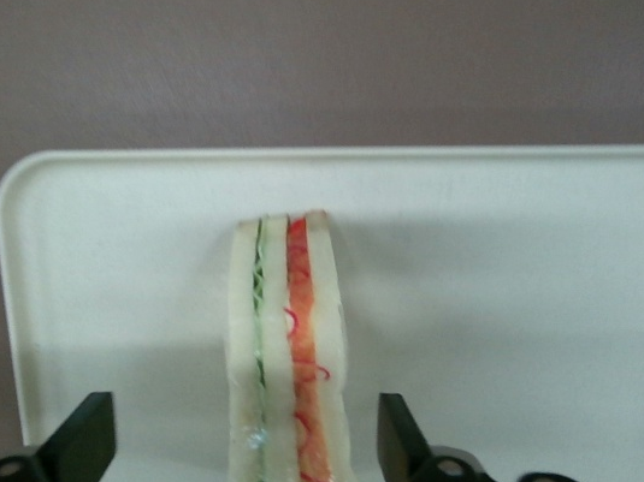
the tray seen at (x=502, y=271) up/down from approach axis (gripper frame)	2.9 centimeters up
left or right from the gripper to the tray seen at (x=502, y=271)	right
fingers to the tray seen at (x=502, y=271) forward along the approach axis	8.7 centimeters
